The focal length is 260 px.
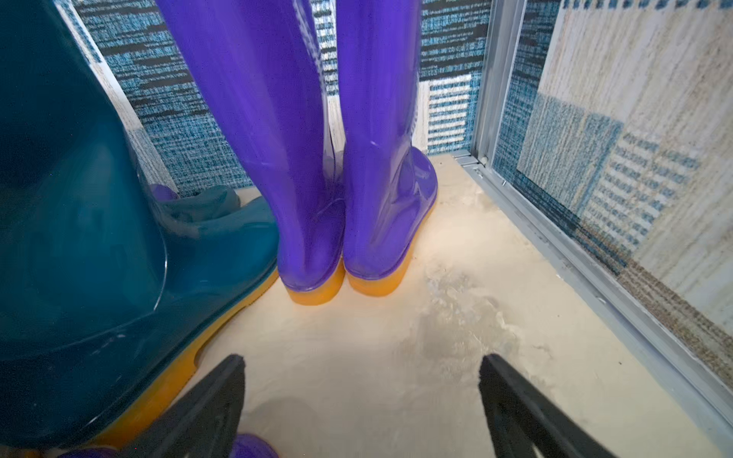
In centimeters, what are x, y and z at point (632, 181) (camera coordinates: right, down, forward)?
(26.9, -4.2, 25.6)

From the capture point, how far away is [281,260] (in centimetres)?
21.9

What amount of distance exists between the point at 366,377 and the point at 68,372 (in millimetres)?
183

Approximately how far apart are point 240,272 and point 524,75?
1.464ft

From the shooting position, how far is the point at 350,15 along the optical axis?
0.124 metres

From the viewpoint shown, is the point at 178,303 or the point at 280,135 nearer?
the point at 280,135

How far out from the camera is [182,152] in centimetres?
43.7

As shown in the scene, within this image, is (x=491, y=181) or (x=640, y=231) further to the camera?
(x=491, y=181)

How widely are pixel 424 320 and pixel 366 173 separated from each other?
13.6 centimetres

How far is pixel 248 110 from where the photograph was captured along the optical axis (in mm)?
124

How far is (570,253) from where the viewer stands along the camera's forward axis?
0.942ft

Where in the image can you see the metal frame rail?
(555,238)

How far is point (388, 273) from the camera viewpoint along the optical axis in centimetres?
23.2

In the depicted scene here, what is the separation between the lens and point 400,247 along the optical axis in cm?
23.5

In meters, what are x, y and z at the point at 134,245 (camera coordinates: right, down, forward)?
(-0.147, 0.011, 0.167)

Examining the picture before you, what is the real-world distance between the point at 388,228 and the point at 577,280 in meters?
0.207

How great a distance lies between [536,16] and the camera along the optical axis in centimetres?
33.6

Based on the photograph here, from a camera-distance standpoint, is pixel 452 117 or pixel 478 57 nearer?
pixel 478 57
